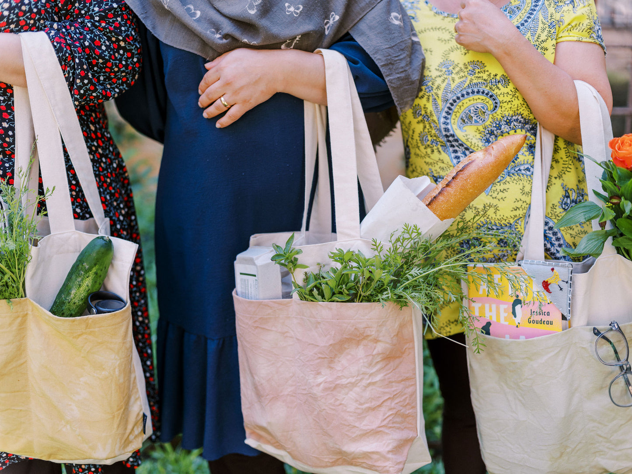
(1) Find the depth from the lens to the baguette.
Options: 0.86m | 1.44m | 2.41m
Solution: 1.44m
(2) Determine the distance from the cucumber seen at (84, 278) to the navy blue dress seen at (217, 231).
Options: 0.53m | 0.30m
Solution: 0.30m
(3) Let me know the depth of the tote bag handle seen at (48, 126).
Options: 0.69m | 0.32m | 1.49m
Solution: 1.49m
